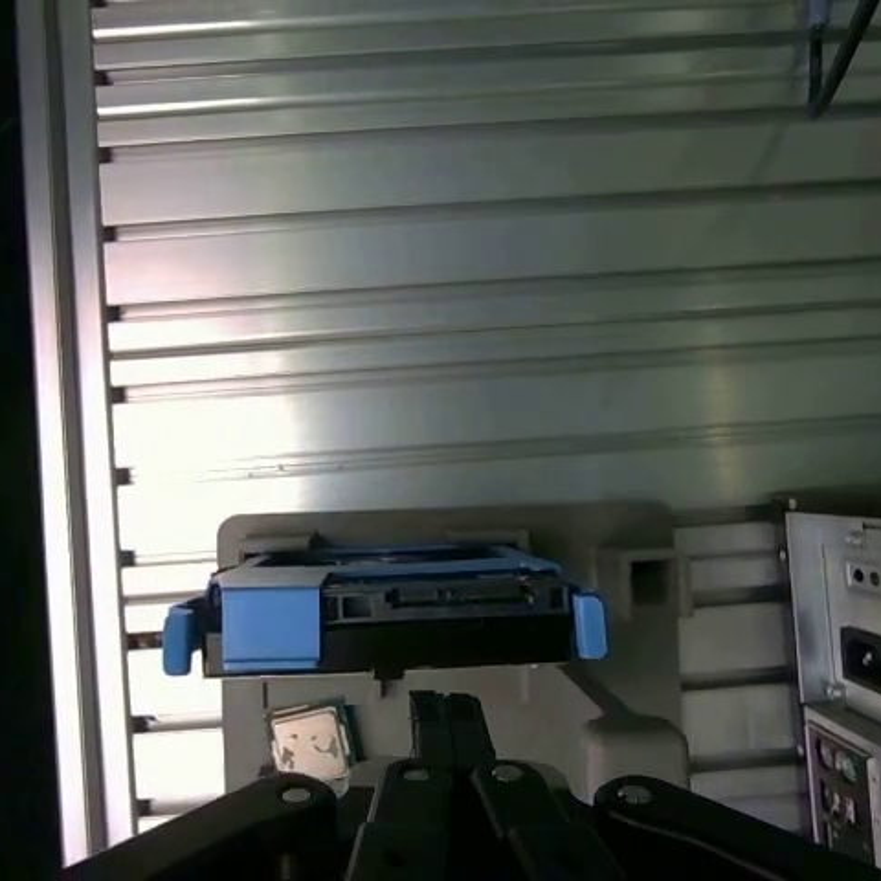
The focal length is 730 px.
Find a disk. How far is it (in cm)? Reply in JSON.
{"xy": [393, 615], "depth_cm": 19.7}
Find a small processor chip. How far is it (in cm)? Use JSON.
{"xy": [305, 744], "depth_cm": 32.7}
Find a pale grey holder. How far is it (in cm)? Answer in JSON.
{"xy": [632, 553], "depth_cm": 30.8}
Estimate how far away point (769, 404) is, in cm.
35.7
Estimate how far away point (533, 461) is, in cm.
35.4
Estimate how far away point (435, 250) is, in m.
0.356
